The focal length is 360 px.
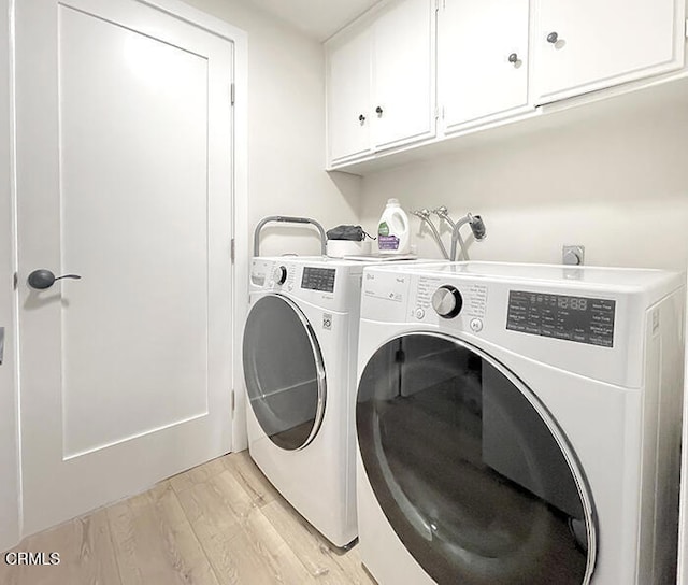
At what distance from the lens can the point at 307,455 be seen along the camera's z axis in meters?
1.33

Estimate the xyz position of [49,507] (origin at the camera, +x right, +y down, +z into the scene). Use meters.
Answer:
(-1.10, 0.80, 1.37)

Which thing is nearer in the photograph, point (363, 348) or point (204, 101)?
point (363, 348)

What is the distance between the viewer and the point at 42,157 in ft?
4.25

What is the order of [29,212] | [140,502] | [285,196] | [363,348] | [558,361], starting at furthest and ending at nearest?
1. [285,196]
2. [140,502]
3. [29,212]
4. [363,348]
5. [558,361]

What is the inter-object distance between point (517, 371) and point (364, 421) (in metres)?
0.51

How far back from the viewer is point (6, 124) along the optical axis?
1218mm

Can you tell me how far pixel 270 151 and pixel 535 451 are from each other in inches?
70.3

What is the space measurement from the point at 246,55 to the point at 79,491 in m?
2.07

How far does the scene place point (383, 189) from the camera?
222cm

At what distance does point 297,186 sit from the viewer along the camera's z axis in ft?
6.74

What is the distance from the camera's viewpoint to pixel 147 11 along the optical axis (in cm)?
151

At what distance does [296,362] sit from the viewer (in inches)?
54.1

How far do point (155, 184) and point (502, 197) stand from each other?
1.54 metres

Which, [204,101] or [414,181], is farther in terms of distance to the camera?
[414,181]

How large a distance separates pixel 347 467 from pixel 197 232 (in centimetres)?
122

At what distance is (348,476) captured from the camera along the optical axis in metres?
1.25

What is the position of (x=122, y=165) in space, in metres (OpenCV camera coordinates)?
(-0.90, -0.52, 1.48)

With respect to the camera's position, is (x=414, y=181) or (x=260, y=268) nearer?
(x=260, y=268)

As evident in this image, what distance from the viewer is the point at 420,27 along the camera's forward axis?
5.13 feet

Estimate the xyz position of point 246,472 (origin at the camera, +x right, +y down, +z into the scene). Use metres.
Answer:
(-0.46, 0.86, 1.73)

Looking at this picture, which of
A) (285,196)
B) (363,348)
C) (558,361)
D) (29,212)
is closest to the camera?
(558,361)

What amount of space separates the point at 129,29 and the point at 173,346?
1.32m
